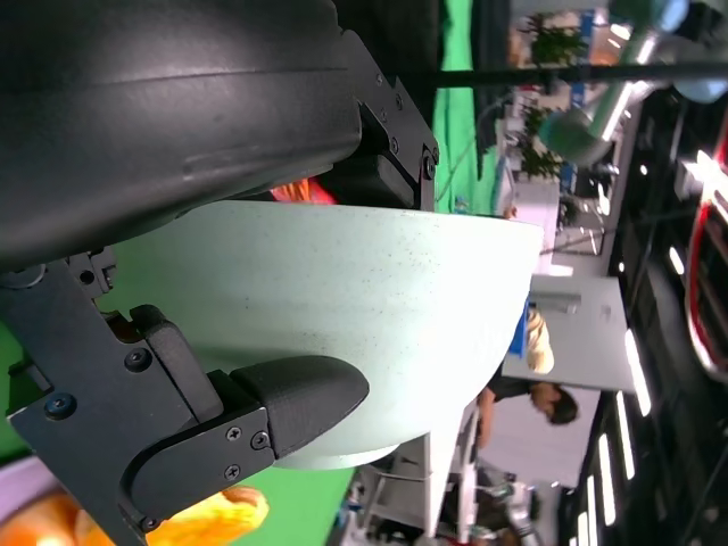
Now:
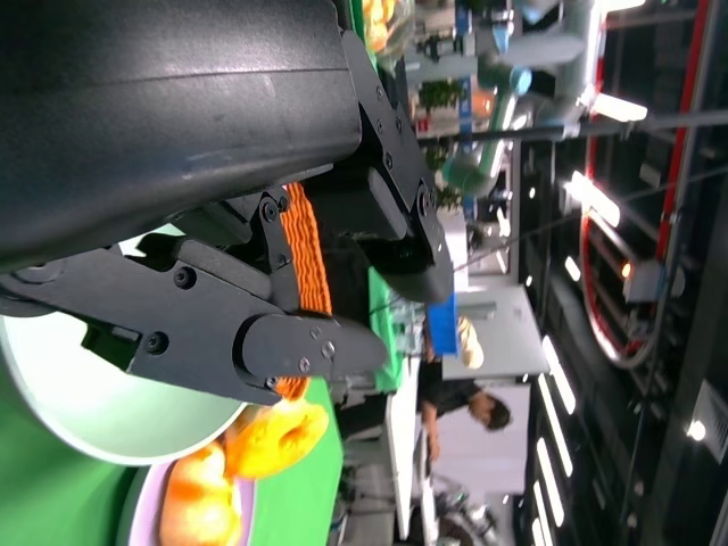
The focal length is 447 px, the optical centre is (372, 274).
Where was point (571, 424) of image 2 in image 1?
[643, 429]
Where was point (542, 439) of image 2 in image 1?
[605, 435]
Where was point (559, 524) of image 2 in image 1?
[608, 523]
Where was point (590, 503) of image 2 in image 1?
[648, 511]
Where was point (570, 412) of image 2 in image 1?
[644, 414]
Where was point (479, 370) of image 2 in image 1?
[547, 375]
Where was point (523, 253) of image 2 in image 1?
[621, 235]
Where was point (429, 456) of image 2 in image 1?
[477, 441]
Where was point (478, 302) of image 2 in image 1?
[559, 290]
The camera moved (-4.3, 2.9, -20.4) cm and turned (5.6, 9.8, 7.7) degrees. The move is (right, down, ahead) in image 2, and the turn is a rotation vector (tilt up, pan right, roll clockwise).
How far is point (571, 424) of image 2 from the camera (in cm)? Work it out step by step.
Match in image 1: (643, 429)
Lens distortion: small
Corrected for the turn = (643, 429) rotated by (-5.6, -9.8, -7.7) degrees = (574, 432)
Shift in y = 432 - 424 = 8 px, too small to triangulate
Depth ~ 598.8 cm
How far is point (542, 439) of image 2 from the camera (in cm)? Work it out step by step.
Match in image 1: (605, 435)
Lens distortion: small
Corrected for the turn = (605, 435) rotated by (-5.6, -9.8, -7.7) degrees = (542, 445)
Shift in y = 445 - 439 = 6 px, too small to triangulate
Depth ~ 603.5 cm
